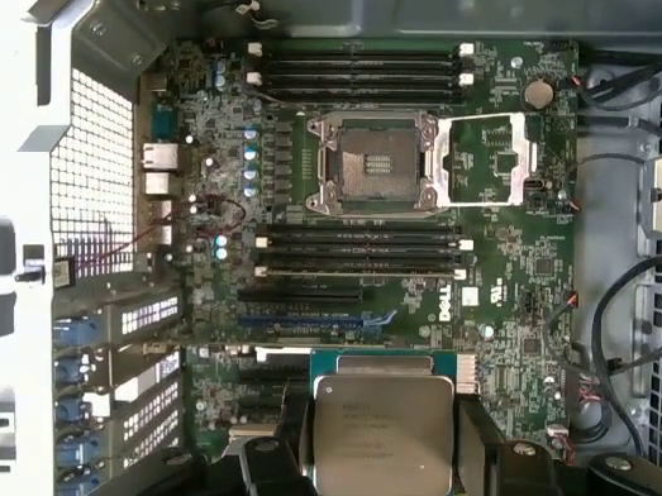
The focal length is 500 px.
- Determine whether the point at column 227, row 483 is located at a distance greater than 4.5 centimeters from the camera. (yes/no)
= yes
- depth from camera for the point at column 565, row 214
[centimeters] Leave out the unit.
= 35.9
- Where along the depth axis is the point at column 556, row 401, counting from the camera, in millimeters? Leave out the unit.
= 359
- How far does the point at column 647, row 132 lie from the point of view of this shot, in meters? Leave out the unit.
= 0.367
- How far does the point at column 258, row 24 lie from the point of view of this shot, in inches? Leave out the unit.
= 13.5
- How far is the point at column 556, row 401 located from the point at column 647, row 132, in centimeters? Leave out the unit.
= 21.2
